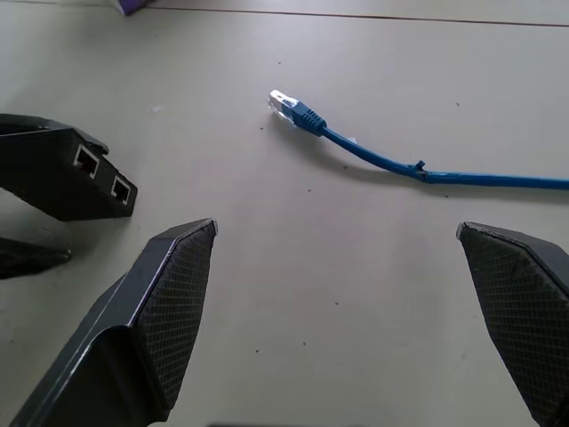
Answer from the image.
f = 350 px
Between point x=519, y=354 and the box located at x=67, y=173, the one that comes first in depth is point x=519, y=354.
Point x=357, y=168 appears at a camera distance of 0.182 m.
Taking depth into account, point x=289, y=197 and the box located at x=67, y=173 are 0.102 m apart.
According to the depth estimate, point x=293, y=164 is 0.190 m from the camera.
